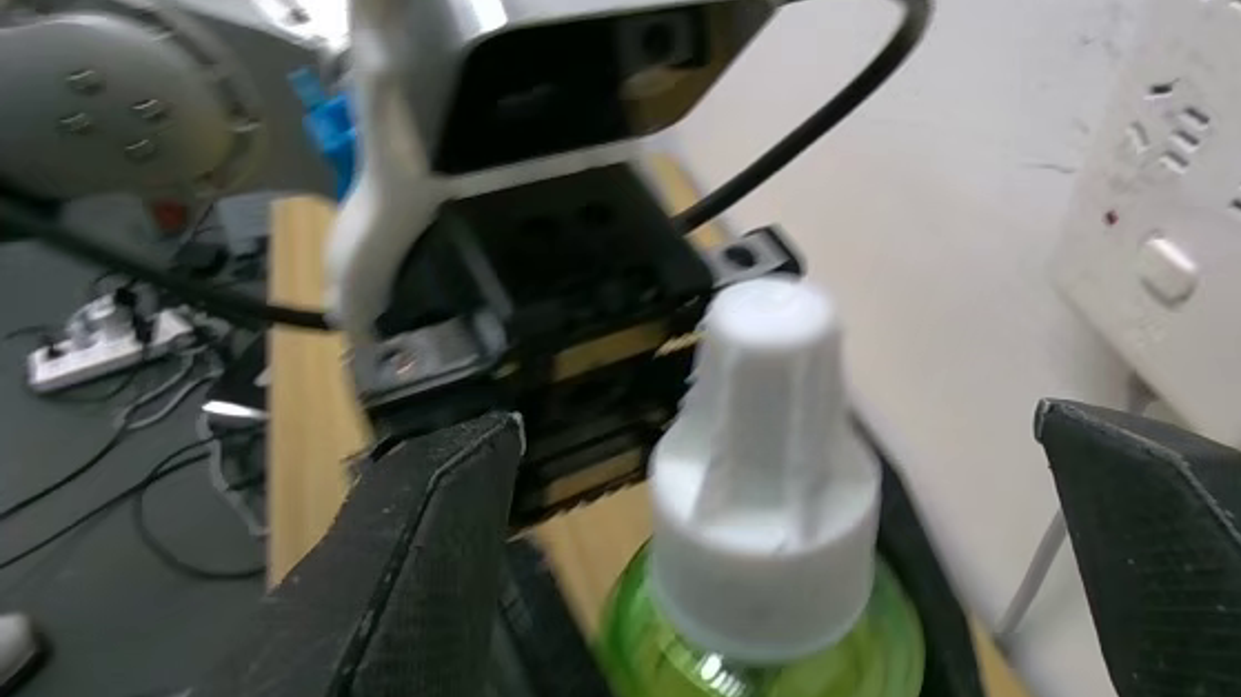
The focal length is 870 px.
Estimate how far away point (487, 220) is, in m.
0.136
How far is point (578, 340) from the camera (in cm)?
13.2
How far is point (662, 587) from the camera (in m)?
0.110
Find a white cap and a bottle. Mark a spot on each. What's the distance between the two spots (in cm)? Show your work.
White cap: pixel (762, 469), depth ≈ 9.4 cm
Bottle: pixel (758, 642), depth ≈ 10.5 cm
Offset across the image ≈ 2.2 cm
Depth offset = 10.5 − 9.4 = 1.1 cm
Total distance = √(offset across the image² + depth offset²) = √(2.2² + 1.1²) = 2.5 cm
